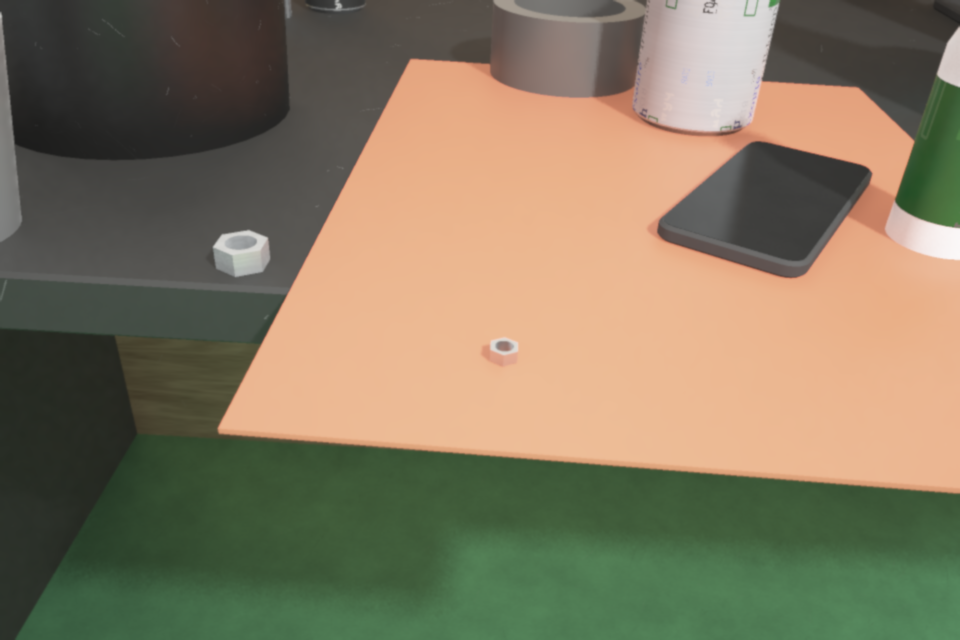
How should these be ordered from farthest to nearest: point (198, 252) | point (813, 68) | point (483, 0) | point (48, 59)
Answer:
1. point (483, 0)
2. point (813, 68)
3. point (48, 59)
4. point (198, 252)

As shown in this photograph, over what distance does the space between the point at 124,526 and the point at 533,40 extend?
0.909 meters

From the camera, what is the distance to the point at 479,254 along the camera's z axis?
1.173 ft

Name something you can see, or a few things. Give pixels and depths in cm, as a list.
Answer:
- nut (241, 253): 33.2 cm

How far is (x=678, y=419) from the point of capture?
268 mm

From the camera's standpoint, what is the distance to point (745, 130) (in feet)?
1.668

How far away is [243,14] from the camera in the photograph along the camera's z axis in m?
0.431

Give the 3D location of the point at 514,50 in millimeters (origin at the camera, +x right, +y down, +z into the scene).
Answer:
(23, -177, 547)

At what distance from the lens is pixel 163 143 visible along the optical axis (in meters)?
0.433

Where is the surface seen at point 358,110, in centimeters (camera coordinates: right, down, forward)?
(-7.5, -12.9, 51.4)

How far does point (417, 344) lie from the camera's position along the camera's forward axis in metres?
0.298

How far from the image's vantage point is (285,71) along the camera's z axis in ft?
1.608

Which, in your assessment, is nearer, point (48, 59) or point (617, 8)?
point (48, 59)

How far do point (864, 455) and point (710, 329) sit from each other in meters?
0.076

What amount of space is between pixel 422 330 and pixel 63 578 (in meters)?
0.955

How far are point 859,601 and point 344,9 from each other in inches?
37.21

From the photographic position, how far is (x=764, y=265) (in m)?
0.352

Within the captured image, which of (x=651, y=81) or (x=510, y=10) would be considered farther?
(x=510, y=10)
